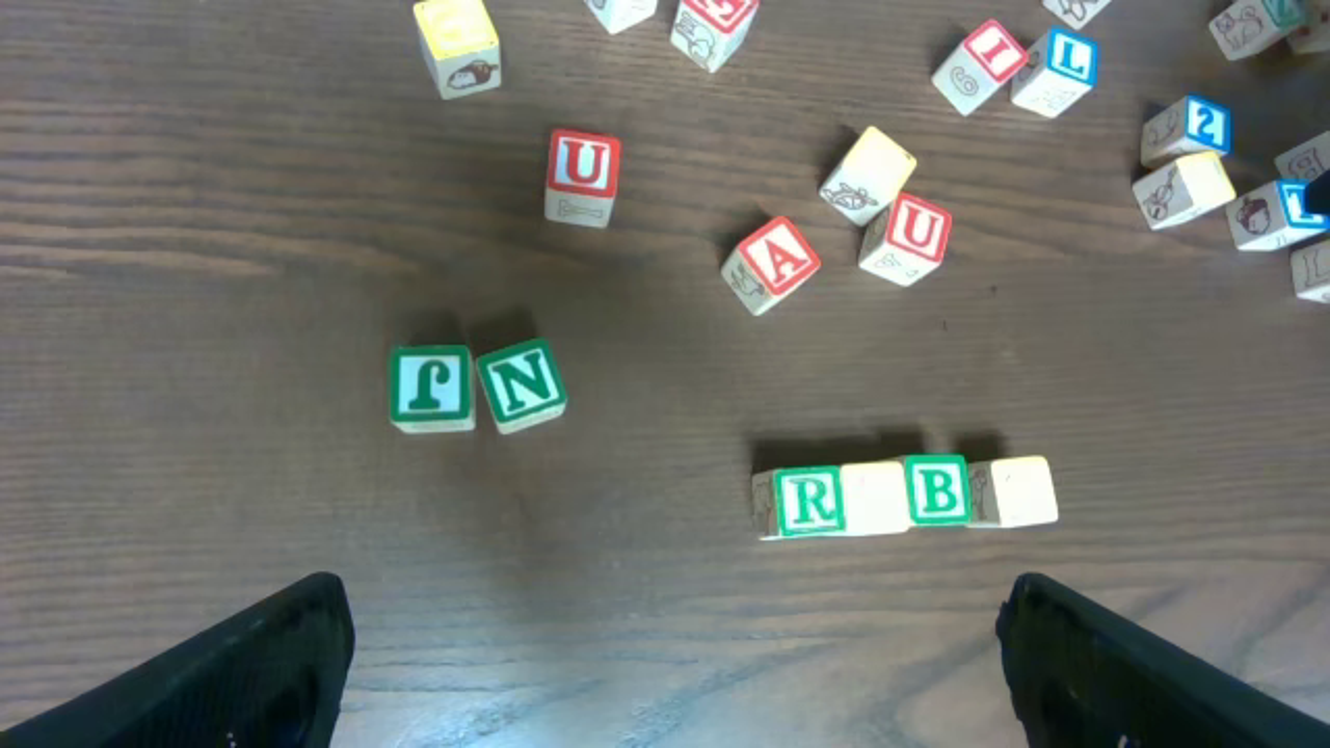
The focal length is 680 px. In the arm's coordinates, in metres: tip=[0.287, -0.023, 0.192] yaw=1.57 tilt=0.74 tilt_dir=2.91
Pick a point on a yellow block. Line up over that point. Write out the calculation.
Yellow block: at (464, 34)
Going straight down, the gripper lands at: (569, 573)
Error right in the image ≈ -0.058 m
Error up in the image ≈ 0.228 m
Image right, in the arm's axes = (cos(yaw), sin(yaw)) = (cos(1.57), sin(1.57)) = (0.001, 1.000)
Image up, in the arm's axes = (-sin(yaw), cos(yaw)) = (-1.000, 0.001)
Move = error right × image right + error up × image up = -0.058 × (0.001, 1.000) + 0.228 × (-1.000, 0.001) = (-0.228, -0.058) m
Target = tip + move = (0.287, -0.023) + (-0.228, -0.058) = (0.059, -0.081) m
Distance to move = √((-0.228)² + (-0.058)²) = 0.235 m
Lined up before moving (within 0.02 m)? 0.235 ≥ 0.02, so no
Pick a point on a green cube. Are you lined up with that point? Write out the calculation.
Green cube: at (520, 370)
Going straight down, the gripper lands at: (569, 573)
Error right in the image ≈ -0.025 m
Error up in the image ≈ 0.078 m
Image right, in the arm's axes = (cos(yaw), sin(yaw)) = (cos(1.57), sin(1.57)) = (0.001, 1.000)
Image up, in the arm's axes = (-sin(yaw), cos(yaw)) = (-1.000, 0.001)
Move = error right × image right + error up × image up = -0.025 × (0.001, 1.000) + 0.078 × (-1.000, 0.001) = (-0.078, -0.025) m
Target = tip + move = (0.287, -0.023) + (-0.078, -0.025) = (0.209, -0.048) m
Distance to move = √((-0.078)² + (-0.025)²) = 0.082 m
Lined up (within 0.02 m)? 0.082 ≥ 0.02, so no
